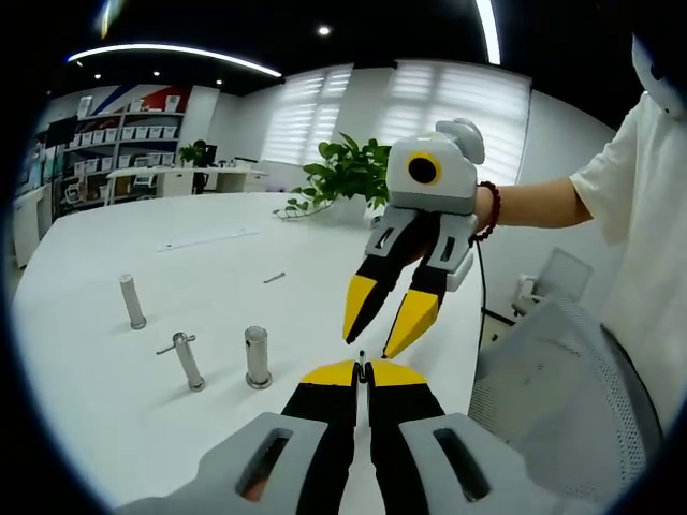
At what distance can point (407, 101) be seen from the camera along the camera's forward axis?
221.1cm

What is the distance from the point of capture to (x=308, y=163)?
125.31 inches

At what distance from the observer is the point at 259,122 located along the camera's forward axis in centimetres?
372.2

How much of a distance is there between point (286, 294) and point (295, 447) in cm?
31.3

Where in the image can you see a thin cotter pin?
[362, 359]

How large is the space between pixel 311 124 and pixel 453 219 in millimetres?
3663

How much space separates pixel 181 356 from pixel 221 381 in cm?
5.5

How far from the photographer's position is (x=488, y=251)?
2064 mm

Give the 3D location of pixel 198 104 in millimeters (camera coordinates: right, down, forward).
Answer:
(-3501, -3411, 3072)

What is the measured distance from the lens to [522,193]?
0.737 feet

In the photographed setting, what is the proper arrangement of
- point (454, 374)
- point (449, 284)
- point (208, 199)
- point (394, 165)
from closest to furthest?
point (449, 284)
point (394, 165)
point (454, 374)
point (208, 199)

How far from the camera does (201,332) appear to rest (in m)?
0.21

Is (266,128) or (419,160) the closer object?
(419,160)

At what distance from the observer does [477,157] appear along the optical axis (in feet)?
0.51

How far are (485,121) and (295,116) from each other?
117.51 inches

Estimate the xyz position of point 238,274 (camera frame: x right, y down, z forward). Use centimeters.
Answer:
(-20.8, 2.2, 35.4)

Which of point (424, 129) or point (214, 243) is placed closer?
point (214, 243)

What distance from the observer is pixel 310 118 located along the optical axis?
9.995 ft
